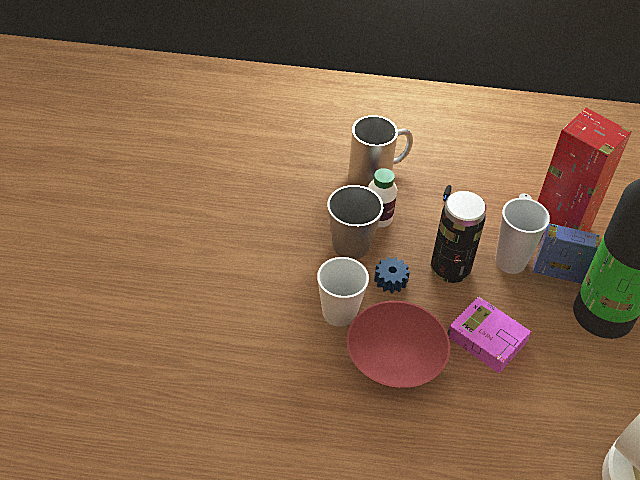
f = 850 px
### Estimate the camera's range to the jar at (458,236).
approx. 1.18 meters

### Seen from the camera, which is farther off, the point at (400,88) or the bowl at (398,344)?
the point at (400,88)

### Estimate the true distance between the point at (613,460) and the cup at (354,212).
approx. 0.50 meters

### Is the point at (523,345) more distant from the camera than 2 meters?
nope

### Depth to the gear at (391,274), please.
approx. 1.24 meters

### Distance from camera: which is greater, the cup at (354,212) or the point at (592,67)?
the point at (592,67)

